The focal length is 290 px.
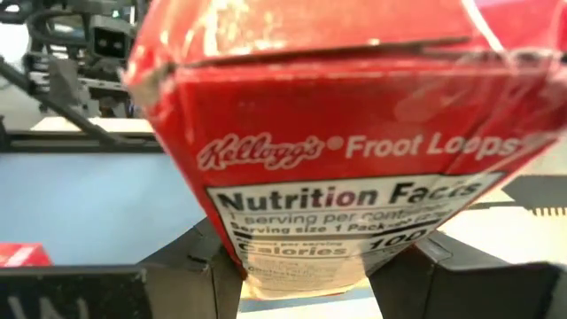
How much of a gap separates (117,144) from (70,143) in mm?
108

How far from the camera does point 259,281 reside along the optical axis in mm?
92

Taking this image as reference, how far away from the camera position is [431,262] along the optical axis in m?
0.06

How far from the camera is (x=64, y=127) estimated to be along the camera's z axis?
0.73 meters

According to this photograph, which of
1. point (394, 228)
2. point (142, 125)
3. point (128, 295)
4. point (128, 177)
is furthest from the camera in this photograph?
point (142, 125)

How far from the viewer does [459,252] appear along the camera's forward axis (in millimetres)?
63

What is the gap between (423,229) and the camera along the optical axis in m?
0.06

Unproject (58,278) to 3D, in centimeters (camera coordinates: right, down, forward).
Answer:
(-2.6, 1.4, 3.3)

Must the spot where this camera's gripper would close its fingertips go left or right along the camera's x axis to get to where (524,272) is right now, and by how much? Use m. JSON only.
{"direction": "right", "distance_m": 0.025}

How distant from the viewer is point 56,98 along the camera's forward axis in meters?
0.36

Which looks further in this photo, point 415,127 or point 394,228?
point 394,228

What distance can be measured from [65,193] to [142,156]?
0.571ft

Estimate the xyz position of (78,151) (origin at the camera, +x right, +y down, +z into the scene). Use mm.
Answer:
(-468, -19, 666)

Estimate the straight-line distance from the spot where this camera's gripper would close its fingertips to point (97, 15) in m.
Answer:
0.42

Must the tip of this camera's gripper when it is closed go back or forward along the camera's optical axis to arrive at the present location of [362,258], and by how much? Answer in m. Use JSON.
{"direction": "back", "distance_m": 0.034}

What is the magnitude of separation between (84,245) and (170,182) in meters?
0.20

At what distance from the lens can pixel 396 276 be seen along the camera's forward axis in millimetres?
76

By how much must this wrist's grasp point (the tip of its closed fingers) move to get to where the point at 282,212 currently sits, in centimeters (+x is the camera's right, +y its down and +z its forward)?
(-1.0, -0.9, -5.4)

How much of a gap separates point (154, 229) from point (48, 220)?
181 millimetres

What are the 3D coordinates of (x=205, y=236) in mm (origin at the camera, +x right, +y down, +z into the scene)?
(-18, 19, 70)

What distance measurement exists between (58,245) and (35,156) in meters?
0.31

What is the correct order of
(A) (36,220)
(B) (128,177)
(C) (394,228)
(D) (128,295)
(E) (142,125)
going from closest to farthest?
1. (D) (128,295)
2. (C) (394,228)
3. (A) (36,220)
4. (B) (128,177)
5. (E) (142,125)

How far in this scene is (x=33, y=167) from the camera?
60.4 centimetres

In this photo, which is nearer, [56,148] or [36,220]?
[36,220]

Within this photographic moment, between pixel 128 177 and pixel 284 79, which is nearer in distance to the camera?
pixel 284 79

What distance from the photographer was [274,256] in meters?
0.07

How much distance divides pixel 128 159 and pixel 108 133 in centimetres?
7.9
